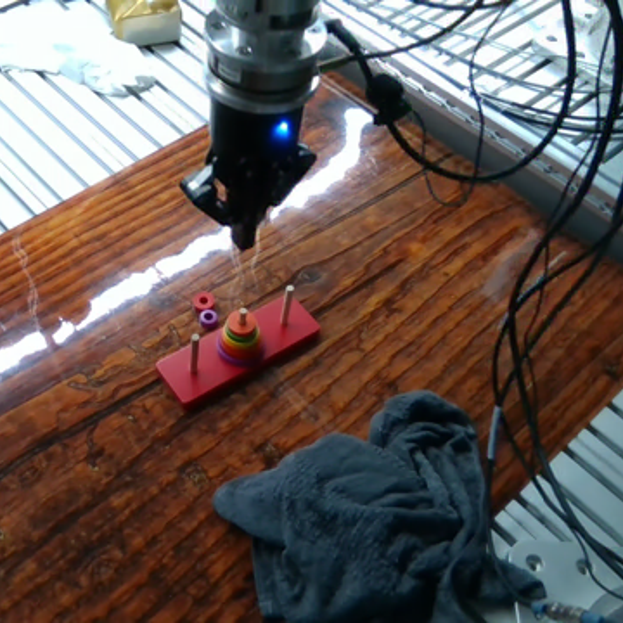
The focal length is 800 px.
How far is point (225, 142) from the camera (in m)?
0.623
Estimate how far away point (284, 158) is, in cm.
67.2
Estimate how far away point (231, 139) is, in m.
0.618
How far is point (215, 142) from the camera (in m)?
0.634
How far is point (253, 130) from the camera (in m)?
0.603
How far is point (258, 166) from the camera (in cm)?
66.2
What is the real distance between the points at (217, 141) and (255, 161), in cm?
4.2
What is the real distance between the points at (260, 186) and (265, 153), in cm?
6.6
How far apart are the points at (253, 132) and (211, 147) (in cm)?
5.0
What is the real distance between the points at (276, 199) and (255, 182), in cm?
4.4
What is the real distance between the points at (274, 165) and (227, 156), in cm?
4.5
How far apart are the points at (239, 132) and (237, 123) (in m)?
0.007
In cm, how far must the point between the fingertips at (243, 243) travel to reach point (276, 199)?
5.9
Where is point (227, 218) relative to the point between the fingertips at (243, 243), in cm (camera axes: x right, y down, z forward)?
-1.6, -1.6, -5.6
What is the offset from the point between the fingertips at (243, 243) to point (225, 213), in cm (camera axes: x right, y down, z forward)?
-1.7, -2.0, -6.1
